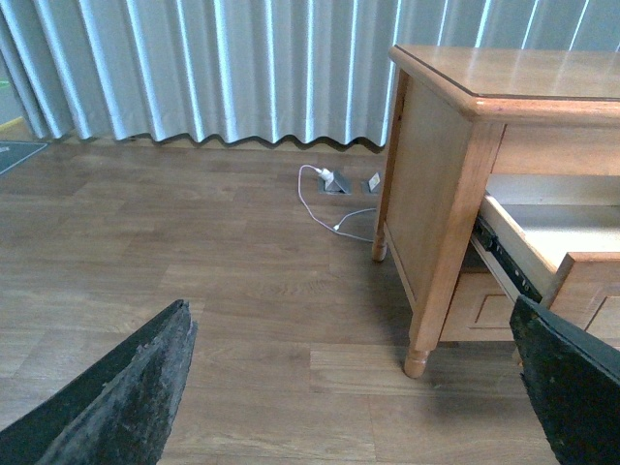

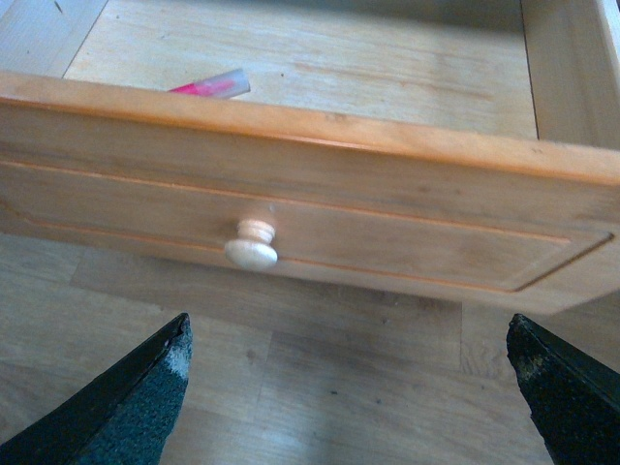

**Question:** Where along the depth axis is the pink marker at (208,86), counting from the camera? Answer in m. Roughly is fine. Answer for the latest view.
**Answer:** It's roughly 0.26m from the lens.

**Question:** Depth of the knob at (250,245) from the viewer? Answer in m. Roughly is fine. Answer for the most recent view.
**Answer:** The knob at (250,245) sits about 0.17m away.

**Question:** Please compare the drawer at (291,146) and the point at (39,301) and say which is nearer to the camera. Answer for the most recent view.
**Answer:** That would be the drawer at (291,146).

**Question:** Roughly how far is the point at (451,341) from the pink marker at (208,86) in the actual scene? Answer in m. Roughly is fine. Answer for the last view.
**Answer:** Roughly 0.41m in a straight line.

